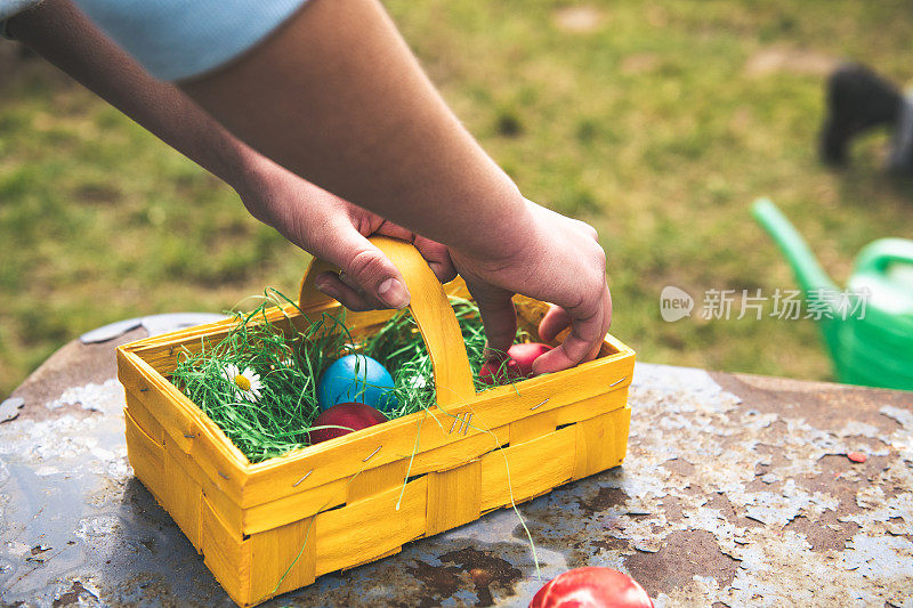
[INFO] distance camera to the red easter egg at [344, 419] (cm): 74.7
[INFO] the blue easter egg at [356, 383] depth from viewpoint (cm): 78.9
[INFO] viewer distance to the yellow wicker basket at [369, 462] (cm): 70.8
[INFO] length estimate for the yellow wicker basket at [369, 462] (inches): 10.7
